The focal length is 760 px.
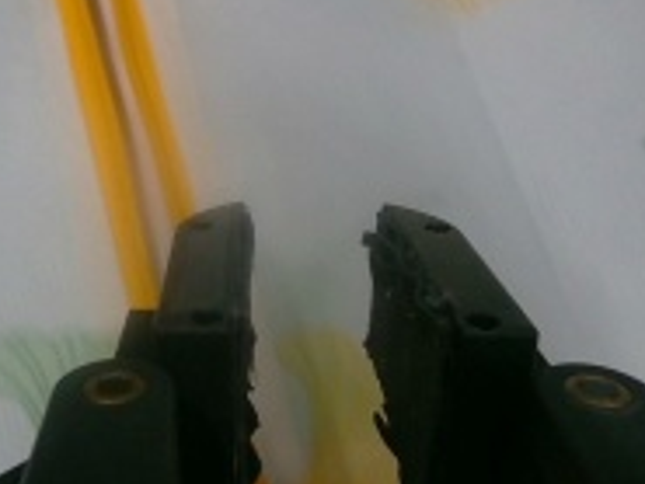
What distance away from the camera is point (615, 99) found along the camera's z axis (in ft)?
0.610

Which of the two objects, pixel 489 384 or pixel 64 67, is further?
pixel 64 67

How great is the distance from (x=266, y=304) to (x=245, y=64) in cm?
5.7

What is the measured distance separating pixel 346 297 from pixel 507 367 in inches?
3.01

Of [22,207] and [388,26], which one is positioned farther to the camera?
[388,26]

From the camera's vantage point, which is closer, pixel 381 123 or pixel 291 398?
pixel 291 398

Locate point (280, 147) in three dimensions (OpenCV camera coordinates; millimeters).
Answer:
(-9, -20, 163)

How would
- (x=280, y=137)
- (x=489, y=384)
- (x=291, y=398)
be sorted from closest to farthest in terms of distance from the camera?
(x=489, y=384) < (x=291, y=398) < (x=280, y=137)

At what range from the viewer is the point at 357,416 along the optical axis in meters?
0.136

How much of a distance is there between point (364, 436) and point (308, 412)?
11 millimetres

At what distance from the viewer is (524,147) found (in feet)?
0.580

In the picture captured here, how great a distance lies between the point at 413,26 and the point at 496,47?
0.067 ft

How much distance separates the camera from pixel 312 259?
0.151 m

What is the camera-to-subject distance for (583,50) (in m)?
0.189

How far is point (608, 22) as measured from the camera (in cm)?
19.3

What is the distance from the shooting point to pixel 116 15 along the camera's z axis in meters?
0.165

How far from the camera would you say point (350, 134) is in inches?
6.62

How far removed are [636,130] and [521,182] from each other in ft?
0.109

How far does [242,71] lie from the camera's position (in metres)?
0.168

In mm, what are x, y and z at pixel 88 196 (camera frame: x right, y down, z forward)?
(-47, -9, 147)

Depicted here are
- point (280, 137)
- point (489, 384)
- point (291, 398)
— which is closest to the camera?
point (489, 384)

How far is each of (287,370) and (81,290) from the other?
41 mm

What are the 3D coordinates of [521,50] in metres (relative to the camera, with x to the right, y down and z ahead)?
(0.046, -0.045, 0.185)
